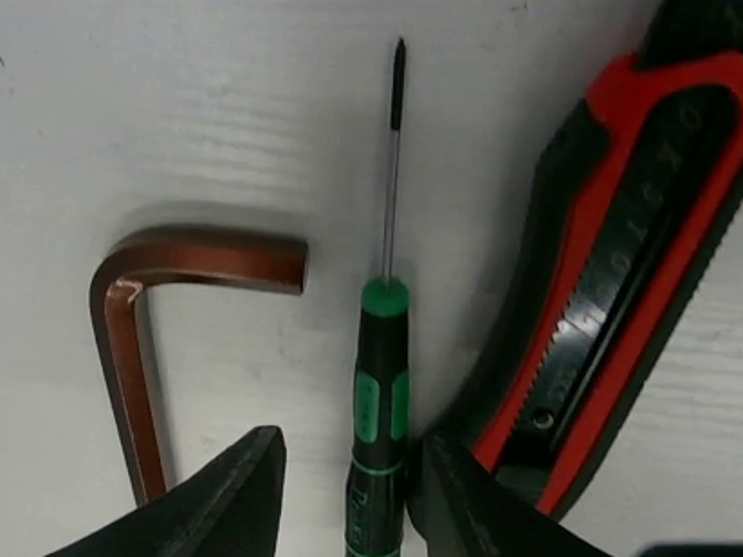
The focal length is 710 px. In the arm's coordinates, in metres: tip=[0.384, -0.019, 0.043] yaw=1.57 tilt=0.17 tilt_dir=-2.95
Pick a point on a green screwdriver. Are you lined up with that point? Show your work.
Green screwdriver: at (374, 491)
Spot straight below the gripper: (354, 399)
Offset right in the image ~ 0.004 m
Offset up in the image ~ -0.031 m
Image right, in the arm's axes = (cos(yaw), sin(yaw)) = (cos(1.57), sin(1.57)) = (0.001, 1.000)
Image up, in the arm's axes = (-sin(yaw), cos(yaw)) = (-1.000, 0.001)
Move = offset right * image right + offset up * image up = 0.004 * (0.001, 1.000) + (-0.031) * (-1.000, 0.001) = (0.031, 0.004) m
New position = tip + move = (0.384, -0.019) + (0.031, 0.004) = (0.415, -0.015) m
Length of the move = sqrt(0.031**2 + 0.004**2) = 0.031 m
Lined up (within 0.02 m)? 0.031 >= 0.02, so no
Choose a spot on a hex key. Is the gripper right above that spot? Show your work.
Hex key: at (170, 253)
Spot straight below the gripper: (354, 399)
Offset right in the image ~ -0.037 m
Offset up in the image ~ 0.034 m
Image right, in the arm's axes = (cos(yaw), sin(yaw)) = (cos(1.57), sin(1.57)) = (0.001, 1.000)
Image up, in the arm's axes = (-sin(yaw), cos(yaw)) = (-1.000, 0.001)
Move = offset right * image right + offset up * image up = -0.037 * (0.001, 1.000) + 0.034 * (-1.000, 0.001) = (-0.034, -0.037) m
New position = tip + move = (0.384, -0.019) + (-0.034, -0.037) = (0.350, -0.056) m
Length of the move = sqrt((-0.034)**2 + (-0.037)**2) = 0.050 m
Lined up (within 0.02 m)? 0.050 >= 0.02, so no
